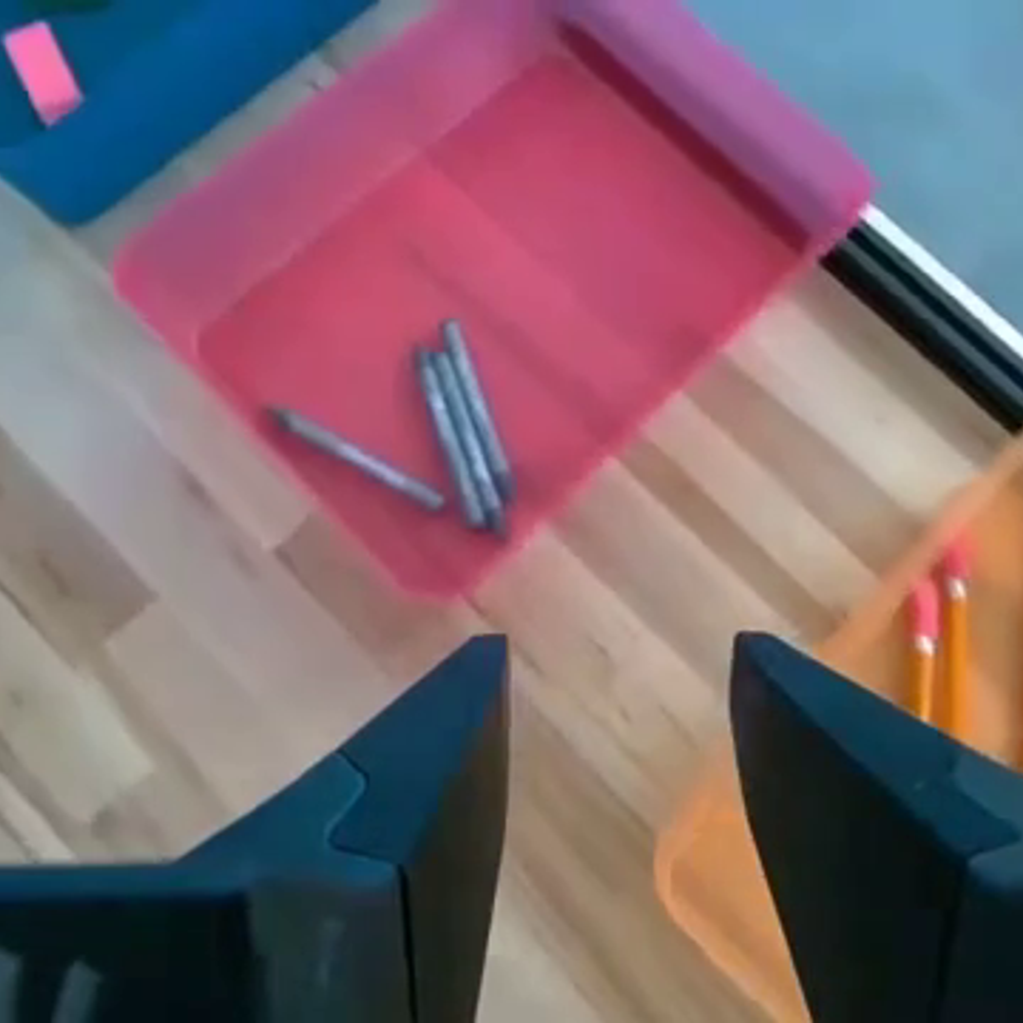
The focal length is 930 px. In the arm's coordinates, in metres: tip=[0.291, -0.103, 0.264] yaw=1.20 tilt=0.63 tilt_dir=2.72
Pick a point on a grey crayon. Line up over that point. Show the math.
Grey crayon: pixel (291, 421)
Where the gripper would land: (548, 740)
Offset right in the picture ≈ -0.110 m
Offset up in the picture ≈ 0.132 m
Picture right, in the arm's axes = (cos(yaw), sin(yaw)) = (cos(1.20), sin(1.20)) = (0.362, 0.932)
Picture up, in the arm's axes = (-sin(yaw), cos(yaw)) = (-0.932, 0.362)
Move = offset right × picture right + offset up × picture up = -0.110 × (0.362, 0.932) + 0.132 × (-0.932, 0.362) = (-0.163, -0.055) m
Goal = tip + move = (0.291, -0.103) + (-0.163, -0.055) = (0.128, -0.158) m
Distance to move = √((-0.163)² + (-0.055)²) = 0.172 m
Lined up to begin with (within 0.02 m)? 0.172 ≥ 0.02, so no
